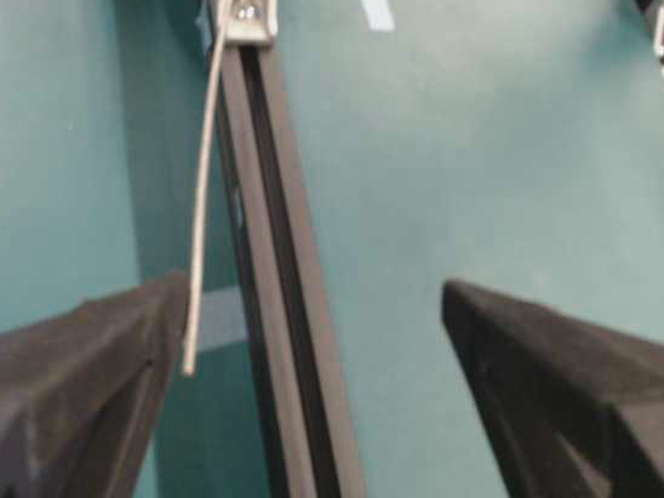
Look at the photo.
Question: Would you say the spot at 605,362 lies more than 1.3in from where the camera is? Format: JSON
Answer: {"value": true}

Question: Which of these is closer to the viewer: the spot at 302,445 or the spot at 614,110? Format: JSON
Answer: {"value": "spot at 302,445"}

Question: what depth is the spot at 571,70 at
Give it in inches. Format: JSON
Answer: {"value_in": 13.2}

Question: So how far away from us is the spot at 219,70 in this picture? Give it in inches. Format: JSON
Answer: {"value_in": 9.5}

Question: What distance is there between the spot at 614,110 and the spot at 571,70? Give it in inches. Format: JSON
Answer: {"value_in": 1.0}

